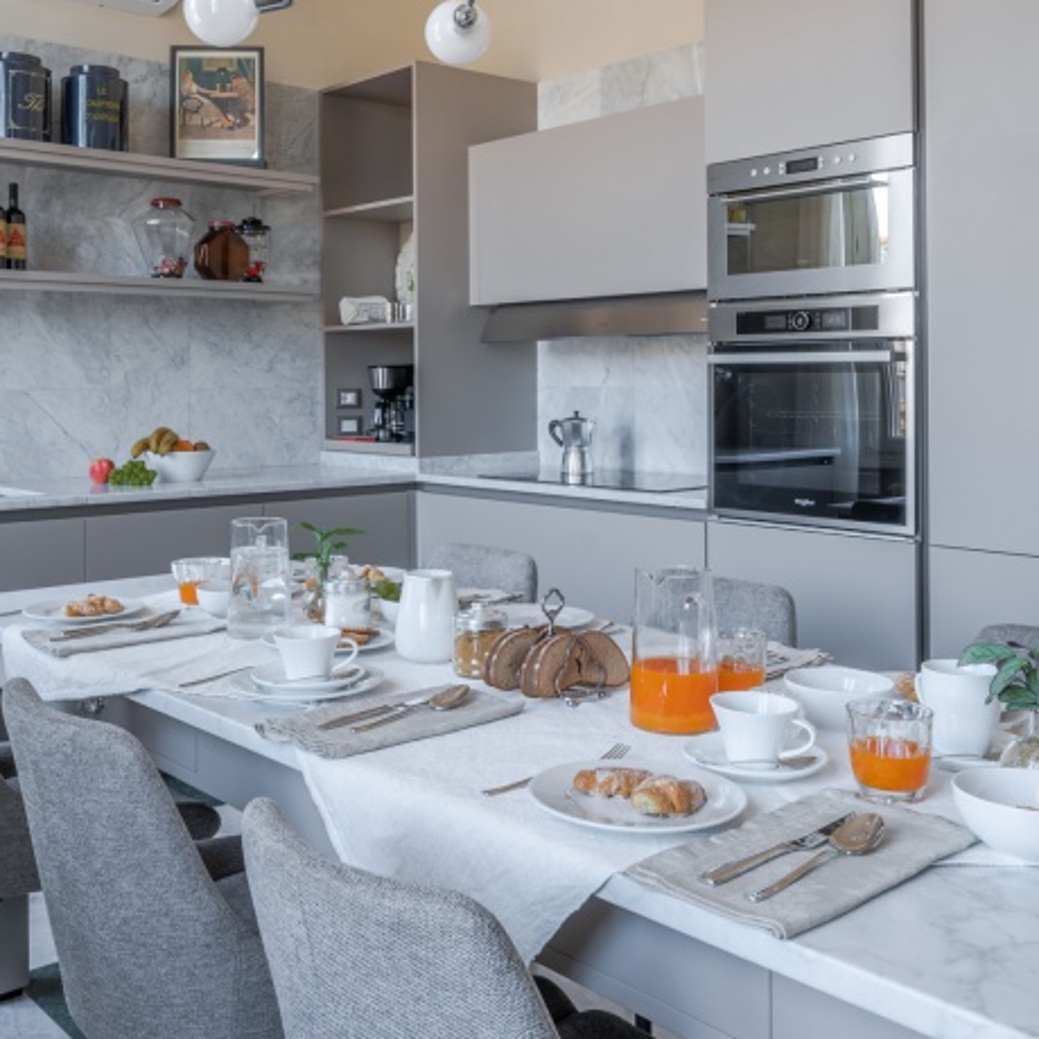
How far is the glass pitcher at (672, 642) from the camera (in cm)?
159.1
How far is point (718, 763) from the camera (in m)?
1.438
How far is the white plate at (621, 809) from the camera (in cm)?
128.1
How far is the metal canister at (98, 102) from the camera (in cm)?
408.6
